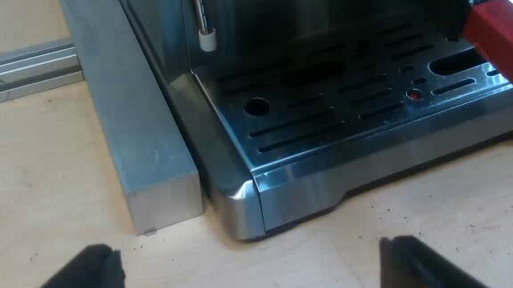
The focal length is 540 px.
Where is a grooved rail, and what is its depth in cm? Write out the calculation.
Pixel: (5, 75)
Edges: (1, 54), (13, 98)
Size in pixels = sqrt((13 - 1)^2 + (98 - 54)^2) = 46 px
True size: about 4.2 cm
Distance = focal length * true size / size in pixels = 540 * 4.2 / 46 = 49.3 cm
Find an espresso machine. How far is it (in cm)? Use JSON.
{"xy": [299, 168], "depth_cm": 35.9}
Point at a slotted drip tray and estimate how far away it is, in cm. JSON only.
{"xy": [362, 97], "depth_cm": 39.9}
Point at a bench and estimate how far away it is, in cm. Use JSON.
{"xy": [23, 195], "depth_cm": 42.0}
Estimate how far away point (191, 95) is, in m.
0.410
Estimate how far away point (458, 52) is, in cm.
43.2
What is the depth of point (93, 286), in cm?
9.7
